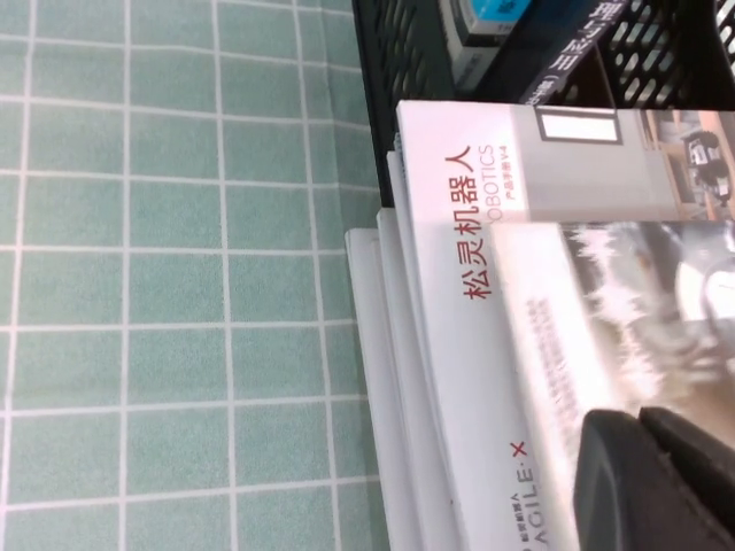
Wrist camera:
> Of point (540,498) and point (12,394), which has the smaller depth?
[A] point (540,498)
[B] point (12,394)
A
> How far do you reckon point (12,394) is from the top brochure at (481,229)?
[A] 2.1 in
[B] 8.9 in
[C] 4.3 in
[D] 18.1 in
B
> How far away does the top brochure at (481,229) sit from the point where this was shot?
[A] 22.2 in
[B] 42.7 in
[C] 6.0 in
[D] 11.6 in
D
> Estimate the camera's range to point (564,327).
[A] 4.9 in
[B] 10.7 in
B
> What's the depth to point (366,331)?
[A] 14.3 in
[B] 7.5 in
A
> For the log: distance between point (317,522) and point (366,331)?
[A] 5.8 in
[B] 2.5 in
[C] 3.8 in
C
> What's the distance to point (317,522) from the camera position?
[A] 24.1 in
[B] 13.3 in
B
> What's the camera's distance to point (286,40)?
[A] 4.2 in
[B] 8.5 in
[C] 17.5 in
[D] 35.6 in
C
